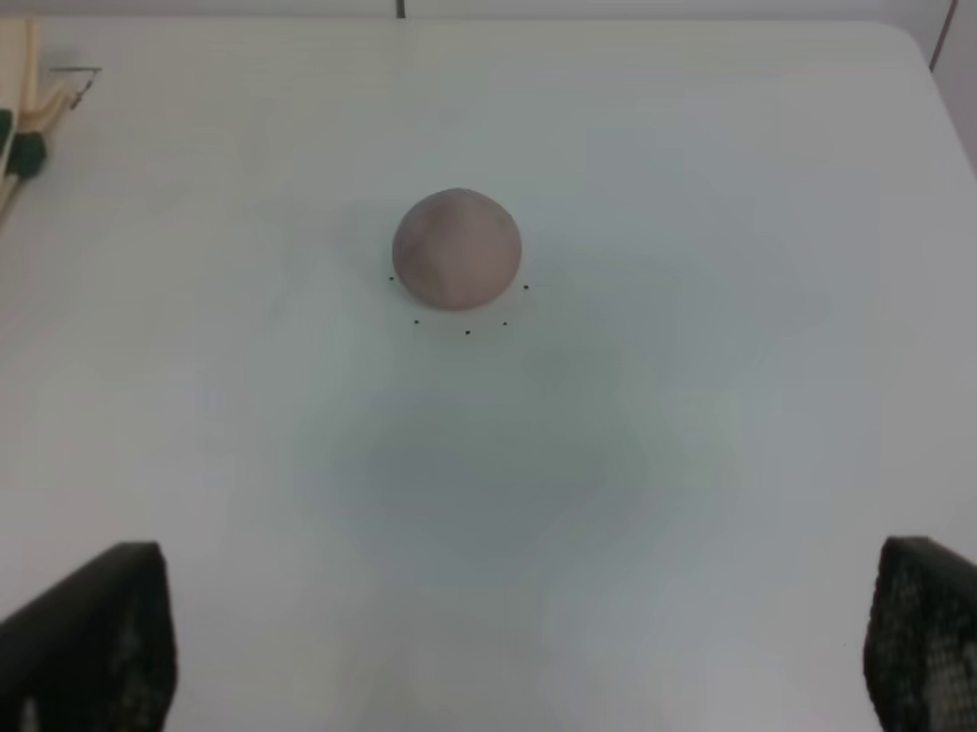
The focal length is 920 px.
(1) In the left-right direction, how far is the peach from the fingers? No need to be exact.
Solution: left 2 cm
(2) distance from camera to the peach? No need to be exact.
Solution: about 48 cm
